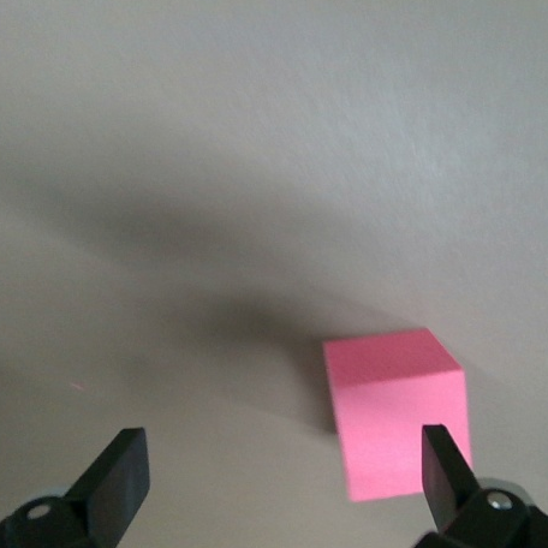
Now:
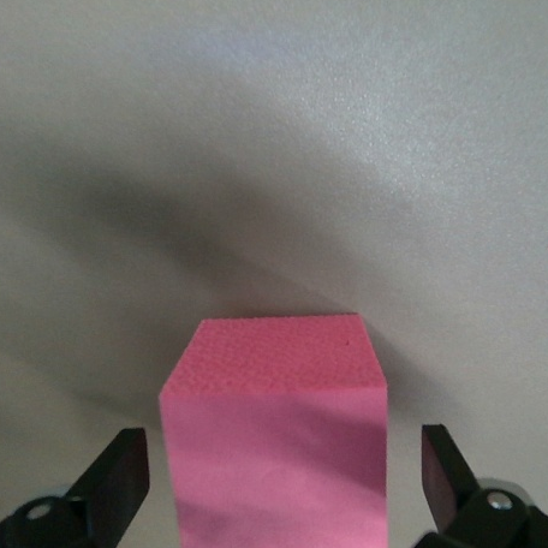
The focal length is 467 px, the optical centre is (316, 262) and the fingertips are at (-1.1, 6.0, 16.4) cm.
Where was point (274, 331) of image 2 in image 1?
[378, 344]
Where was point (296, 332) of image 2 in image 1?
[392, 343]
